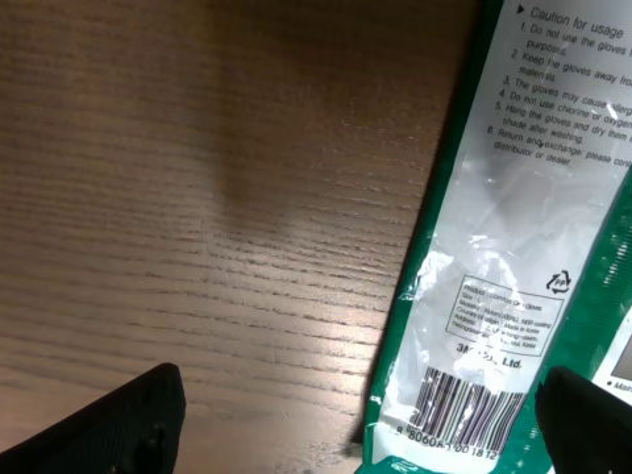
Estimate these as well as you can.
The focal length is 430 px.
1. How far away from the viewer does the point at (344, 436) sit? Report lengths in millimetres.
Around 174 millimetres.
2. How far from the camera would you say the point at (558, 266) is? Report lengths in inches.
Around 5.1 inches.
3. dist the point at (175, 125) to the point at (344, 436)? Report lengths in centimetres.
Around 13.3 centimetres.
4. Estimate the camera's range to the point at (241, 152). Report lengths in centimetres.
Around 13.7 centimetres.
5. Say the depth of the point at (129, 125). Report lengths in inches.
Around 5.4 inches.
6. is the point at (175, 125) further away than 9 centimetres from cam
Yes.
